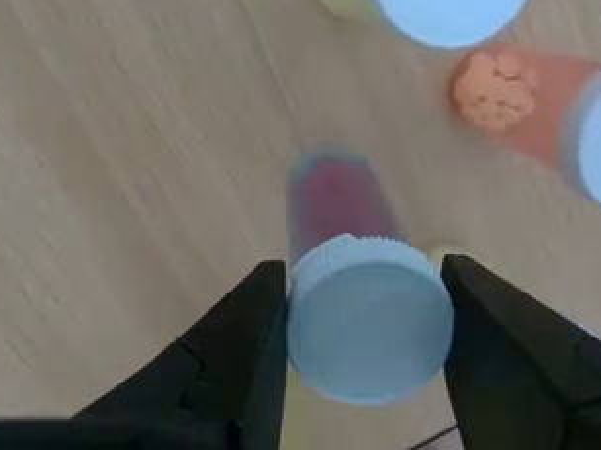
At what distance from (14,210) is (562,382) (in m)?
0.131

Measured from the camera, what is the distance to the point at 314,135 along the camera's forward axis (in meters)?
0.159

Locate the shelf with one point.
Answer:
[14,118]

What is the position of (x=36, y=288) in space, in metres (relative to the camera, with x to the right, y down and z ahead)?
(-0.067, 0.016, 0.160)

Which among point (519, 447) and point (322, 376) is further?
point (322, 376)

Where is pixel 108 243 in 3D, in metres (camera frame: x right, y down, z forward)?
(-0.049, 0.005, 0.160)

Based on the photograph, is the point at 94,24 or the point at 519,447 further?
the point at 94,24

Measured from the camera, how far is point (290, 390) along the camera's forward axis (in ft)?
0.608

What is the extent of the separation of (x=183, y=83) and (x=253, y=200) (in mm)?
35

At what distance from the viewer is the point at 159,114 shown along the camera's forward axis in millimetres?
151

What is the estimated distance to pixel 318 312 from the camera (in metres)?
0.095

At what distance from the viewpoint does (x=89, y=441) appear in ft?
0.129

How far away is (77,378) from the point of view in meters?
0.172

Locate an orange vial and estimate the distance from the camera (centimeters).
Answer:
[590, 124], 10.5 centimeters

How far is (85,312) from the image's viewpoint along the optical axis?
16.5 cm

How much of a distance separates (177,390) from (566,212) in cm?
14.6

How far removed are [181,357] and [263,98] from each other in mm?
93

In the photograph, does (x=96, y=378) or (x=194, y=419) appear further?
(x=96, y=378)

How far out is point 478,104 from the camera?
15.5 cm
